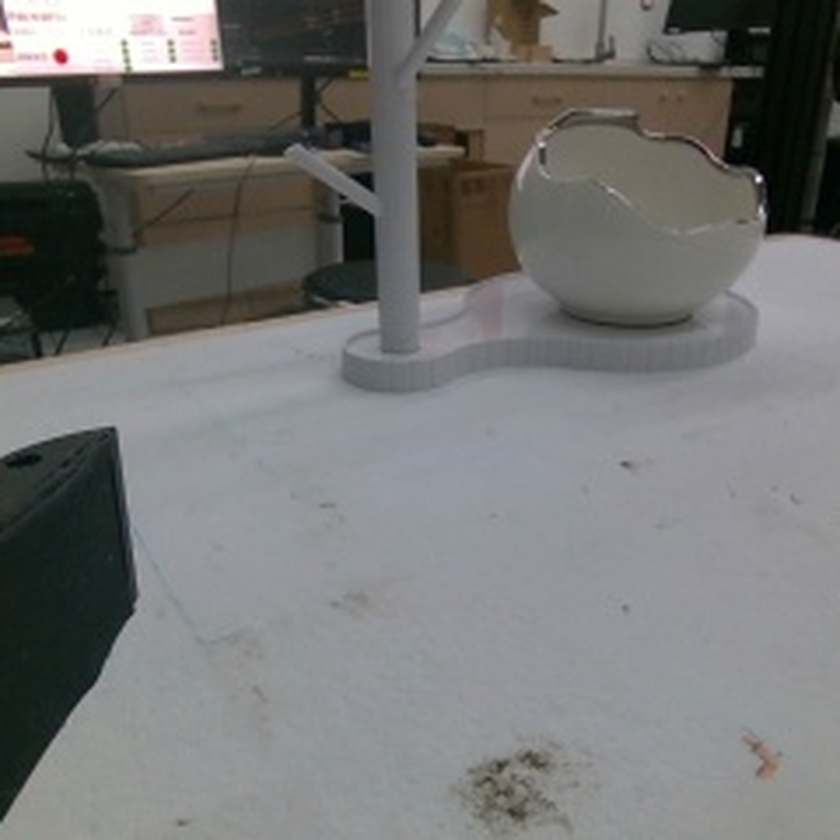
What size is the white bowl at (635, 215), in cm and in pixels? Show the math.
True size ≈ 12.4 cm
Edge pixels: (519, 171), (735, 279)
Size in pixels = √((735 - 519)² + (279 - 171)²) = 241 px
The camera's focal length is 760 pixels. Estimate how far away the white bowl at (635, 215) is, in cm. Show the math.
Depth = focal length · true size / size in pixels = 760 · 12.4 / 241 = 39.1 cm
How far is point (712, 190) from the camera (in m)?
0.431
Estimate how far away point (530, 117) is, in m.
2.688
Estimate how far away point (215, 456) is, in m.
0.301
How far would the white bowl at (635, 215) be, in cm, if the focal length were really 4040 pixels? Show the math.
Depth = focal length · true size / size in pixels = 4040 · 12.4 / 241 = 207.9 cm
